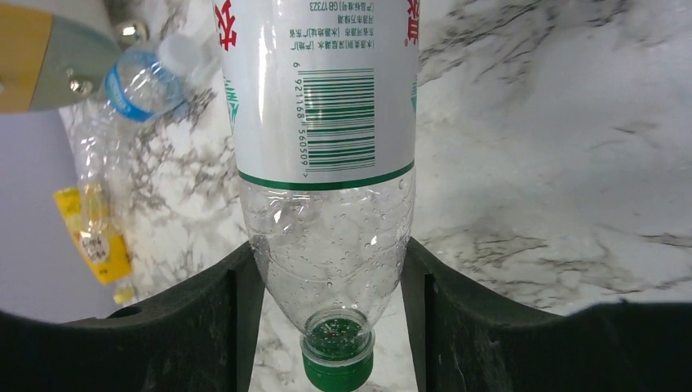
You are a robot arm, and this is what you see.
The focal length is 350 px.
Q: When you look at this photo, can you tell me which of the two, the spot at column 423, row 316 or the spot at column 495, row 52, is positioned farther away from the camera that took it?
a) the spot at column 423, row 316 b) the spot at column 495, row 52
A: b
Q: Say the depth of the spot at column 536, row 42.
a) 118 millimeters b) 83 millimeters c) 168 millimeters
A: c
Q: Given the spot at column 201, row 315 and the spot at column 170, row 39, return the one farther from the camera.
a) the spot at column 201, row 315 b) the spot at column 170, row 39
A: b
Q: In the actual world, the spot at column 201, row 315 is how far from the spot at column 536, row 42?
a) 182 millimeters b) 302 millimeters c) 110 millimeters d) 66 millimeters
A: a
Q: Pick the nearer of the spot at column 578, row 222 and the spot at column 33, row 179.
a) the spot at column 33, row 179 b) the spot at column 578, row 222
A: b
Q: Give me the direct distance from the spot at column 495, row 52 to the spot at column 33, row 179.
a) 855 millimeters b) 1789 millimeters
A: a
